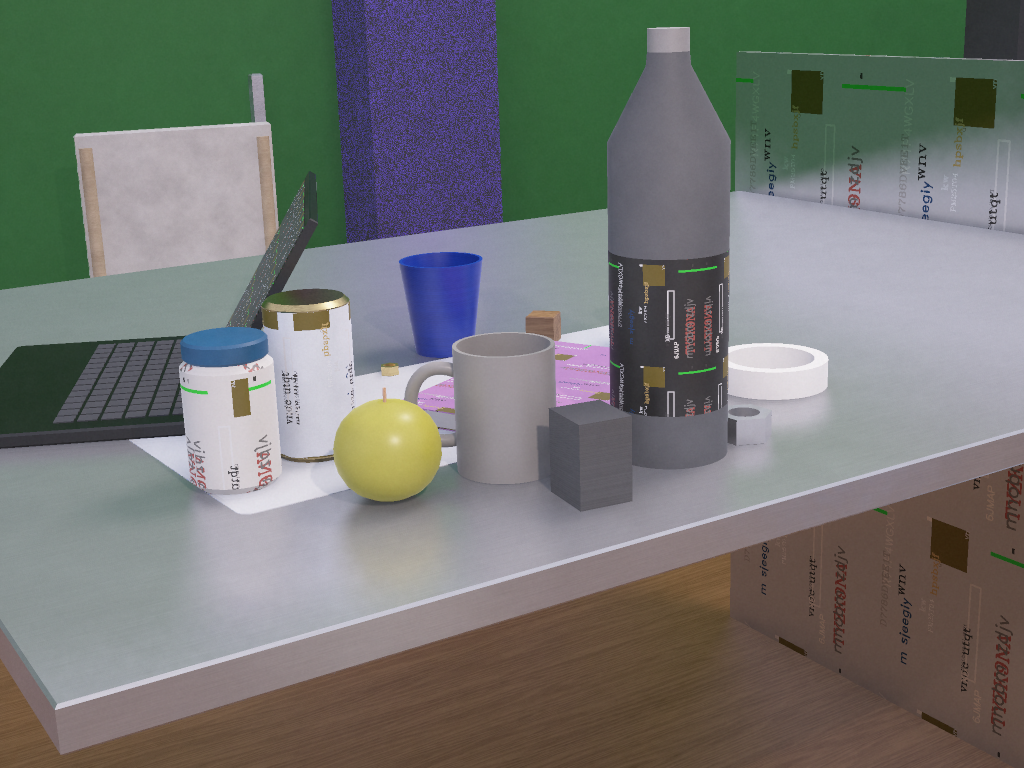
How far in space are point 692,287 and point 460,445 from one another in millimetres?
201

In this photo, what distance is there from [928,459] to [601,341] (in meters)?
0.43

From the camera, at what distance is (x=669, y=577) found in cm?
274.7

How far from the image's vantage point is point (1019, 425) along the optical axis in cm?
109.6

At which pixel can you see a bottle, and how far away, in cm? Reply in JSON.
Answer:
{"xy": [670, 262], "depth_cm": 98.1}

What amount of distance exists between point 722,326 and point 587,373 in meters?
0.23

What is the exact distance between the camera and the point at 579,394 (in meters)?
1.16

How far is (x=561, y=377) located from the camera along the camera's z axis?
1.21 m

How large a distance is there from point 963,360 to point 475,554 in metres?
0.61

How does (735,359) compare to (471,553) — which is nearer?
(471,553)

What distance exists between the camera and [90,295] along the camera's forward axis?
66.49 inches

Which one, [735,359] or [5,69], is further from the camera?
[5,69]

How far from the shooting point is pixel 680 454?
3.347 feet

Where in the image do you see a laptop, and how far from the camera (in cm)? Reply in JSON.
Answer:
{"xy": [130, 369], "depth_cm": 129.3}

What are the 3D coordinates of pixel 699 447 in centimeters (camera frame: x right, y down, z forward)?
(13.7, 4.6, 102.3)

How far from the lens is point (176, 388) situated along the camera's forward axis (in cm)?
122.6

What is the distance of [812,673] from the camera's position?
7.714ft

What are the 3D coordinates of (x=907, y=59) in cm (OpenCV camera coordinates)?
(56.3, -46.2, 199.6)

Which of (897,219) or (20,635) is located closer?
(20,635)
